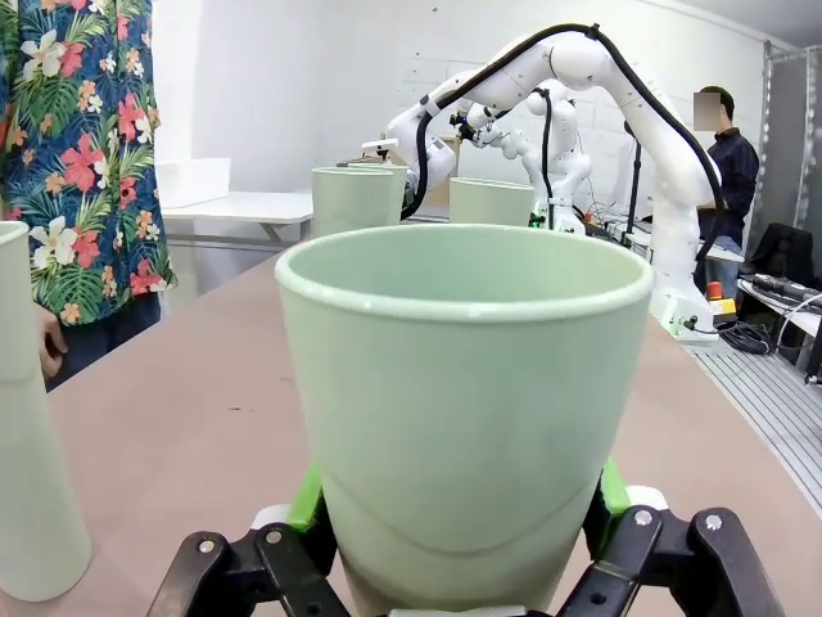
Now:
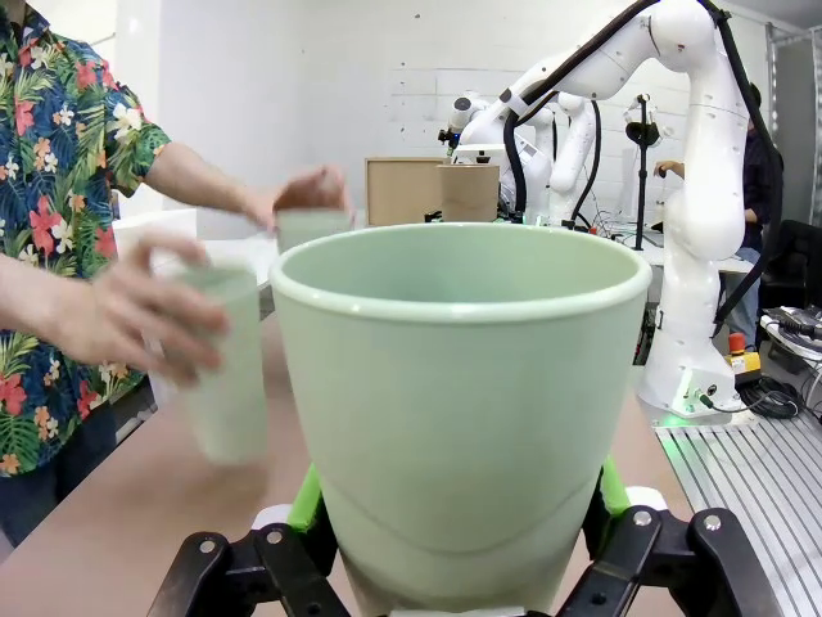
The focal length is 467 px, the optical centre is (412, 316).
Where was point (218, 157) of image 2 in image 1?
[242, 121]
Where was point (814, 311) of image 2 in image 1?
[786, 280]
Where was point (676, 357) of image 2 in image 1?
[662, 287]
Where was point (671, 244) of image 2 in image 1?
[657, 196]
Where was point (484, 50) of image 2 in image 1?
[495, 46]
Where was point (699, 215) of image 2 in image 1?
[683, 167]
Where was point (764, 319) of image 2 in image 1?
[741, 281]
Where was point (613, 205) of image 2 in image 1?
[606, 197]
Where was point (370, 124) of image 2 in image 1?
[381, 107]
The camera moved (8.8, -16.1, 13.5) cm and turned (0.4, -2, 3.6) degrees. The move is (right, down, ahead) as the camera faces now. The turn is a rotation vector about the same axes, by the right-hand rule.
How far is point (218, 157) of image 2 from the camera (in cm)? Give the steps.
Match in image 1: (242, 121)
Lens distortion: too large to triangulate
Depth by eye ≈ 214.7 cm
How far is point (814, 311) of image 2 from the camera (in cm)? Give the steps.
Match in image 1: (786, 280)
Lens distortion: too large to triangulate
Depth by eye ≈ 88.9 cm
